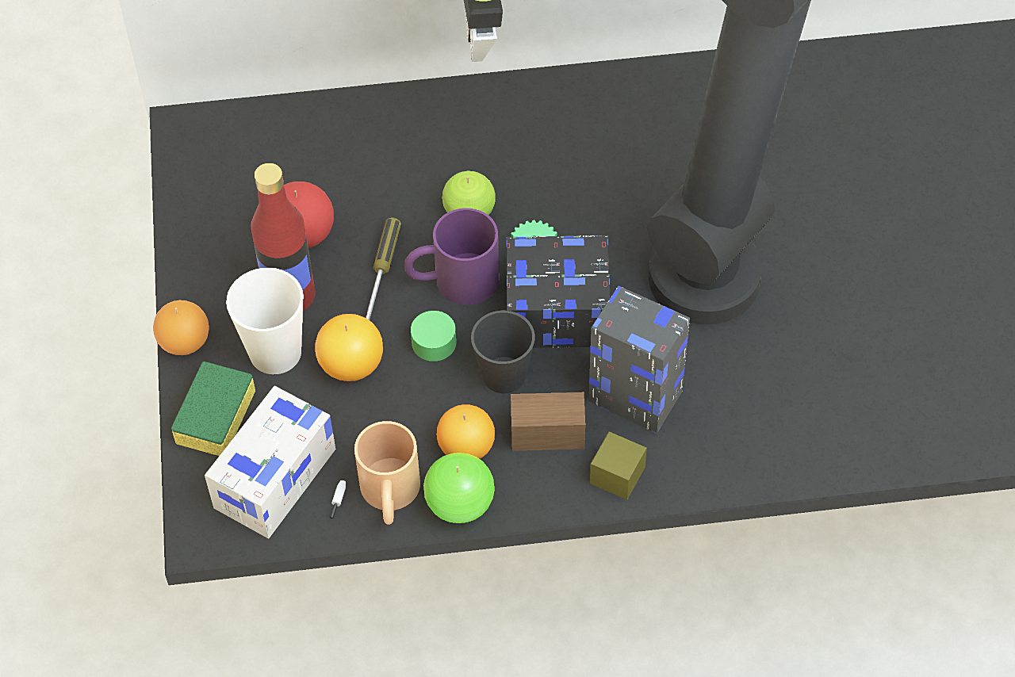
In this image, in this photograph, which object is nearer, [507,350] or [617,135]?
[507,350]

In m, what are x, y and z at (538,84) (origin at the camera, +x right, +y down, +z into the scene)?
(0.040, -0.322, 2.622)

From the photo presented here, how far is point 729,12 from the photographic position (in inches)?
79.50

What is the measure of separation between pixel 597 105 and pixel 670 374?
1.552 feet

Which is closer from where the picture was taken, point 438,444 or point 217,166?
point 438,444

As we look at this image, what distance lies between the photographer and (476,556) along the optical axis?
319.5 cm

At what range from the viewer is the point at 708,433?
7.676 feet

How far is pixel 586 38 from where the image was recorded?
2.656m

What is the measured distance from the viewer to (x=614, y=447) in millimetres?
2278

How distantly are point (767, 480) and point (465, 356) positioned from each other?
0.378 meters

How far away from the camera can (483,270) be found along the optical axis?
7.845 feet

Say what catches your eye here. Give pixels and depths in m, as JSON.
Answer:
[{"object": "bottle", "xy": [281, 231], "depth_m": 2.310}, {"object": "mug", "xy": [461, 257], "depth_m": 2.473}]

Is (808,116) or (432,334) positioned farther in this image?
(808,116)

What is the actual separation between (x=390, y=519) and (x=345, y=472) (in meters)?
0.111

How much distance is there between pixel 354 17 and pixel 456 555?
0.971 m

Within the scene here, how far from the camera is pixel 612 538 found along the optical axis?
3.209 m

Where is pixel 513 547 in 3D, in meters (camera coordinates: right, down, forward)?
(0.009, 0.323, 3.203)

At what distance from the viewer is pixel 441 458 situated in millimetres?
2259
